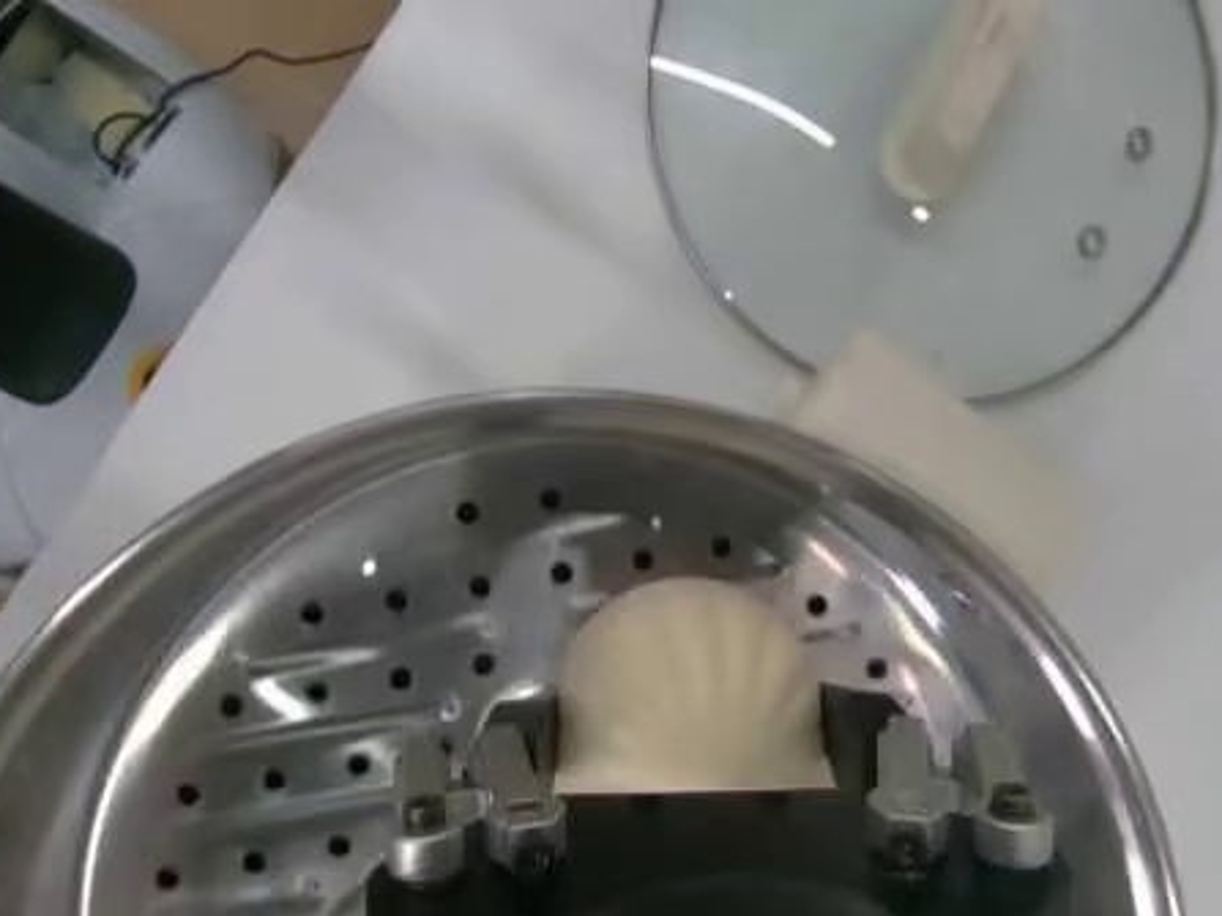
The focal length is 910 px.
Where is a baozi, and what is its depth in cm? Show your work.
Location: (687, 690)
Edges: (562, 687), (819, 682)
Apparent span = √((819 - 562)² + (687 - 682)²) = 257 px
Actual span ≈ 6.6 cm
Depth = focal length · actual span / apparent span = 910 · 6.6 / 257 = 23.4 cm
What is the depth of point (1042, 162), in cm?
42.8
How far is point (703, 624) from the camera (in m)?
0.235
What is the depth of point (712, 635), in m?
0.234
